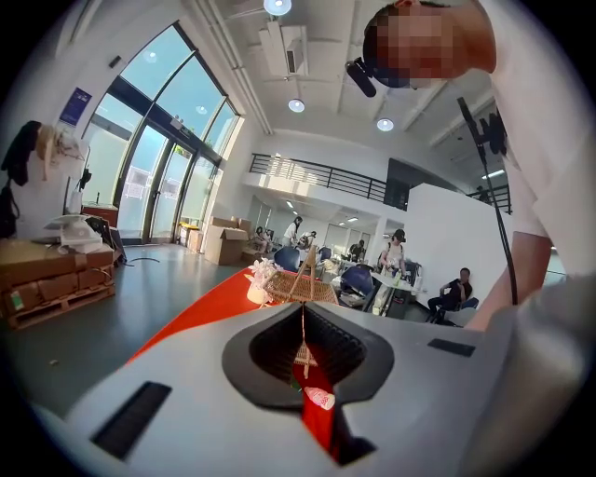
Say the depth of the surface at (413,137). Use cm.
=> ~401 centimeters
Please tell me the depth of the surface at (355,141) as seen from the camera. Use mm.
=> ~4273 millimeters
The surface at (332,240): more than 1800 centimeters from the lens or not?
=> No
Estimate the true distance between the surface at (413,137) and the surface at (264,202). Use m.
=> ~7.31 meters
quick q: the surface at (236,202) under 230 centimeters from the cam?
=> No
